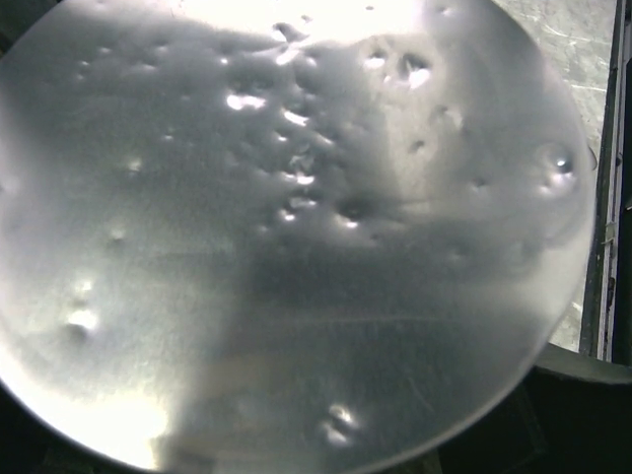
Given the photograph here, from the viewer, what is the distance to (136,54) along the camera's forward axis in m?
0.061

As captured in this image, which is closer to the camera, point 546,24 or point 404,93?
point 404,93

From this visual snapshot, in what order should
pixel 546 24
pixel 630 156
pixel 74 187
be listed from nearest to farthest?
pixel 74 187
pixel 630 156
pixel 546 24

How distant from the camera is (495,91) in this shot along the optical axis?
0.061 m

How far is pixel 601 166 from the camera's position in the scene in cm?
19.3

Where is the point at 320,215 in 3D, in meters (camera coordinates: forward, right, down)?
(0.056, 0.001, -0.003)

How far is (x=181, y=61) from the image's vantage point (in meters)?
0.061

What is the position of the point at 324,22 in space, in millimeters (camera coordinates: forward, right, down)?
(64, 1, -35)

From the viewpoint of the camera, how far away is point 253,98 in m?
0.060

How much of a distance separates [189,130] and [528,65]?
0.174ft

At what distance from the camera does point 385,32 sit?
0.064m

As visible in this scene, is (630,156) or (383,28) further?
(630,156)

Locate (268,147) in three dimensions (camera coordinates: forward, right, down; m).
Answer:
(0.058, -0.007, -0.013)

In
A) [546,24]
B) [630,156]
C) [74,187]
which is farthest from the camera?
[546,24]

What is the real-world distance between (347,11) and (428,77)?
1.8 centimetres

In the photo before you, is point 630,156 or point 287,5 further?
point 630,156

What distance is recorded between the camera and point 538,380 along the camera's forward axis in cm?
6.2

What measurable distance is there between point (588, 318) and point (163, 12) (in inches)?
6.77

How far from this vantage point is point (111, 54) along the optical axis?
61 millimetres

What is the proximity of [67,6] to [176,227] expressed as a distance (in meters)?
0.041

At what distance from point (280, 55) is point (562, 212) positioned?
0.156ft

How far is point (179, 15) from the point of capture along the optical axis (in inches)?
2.48
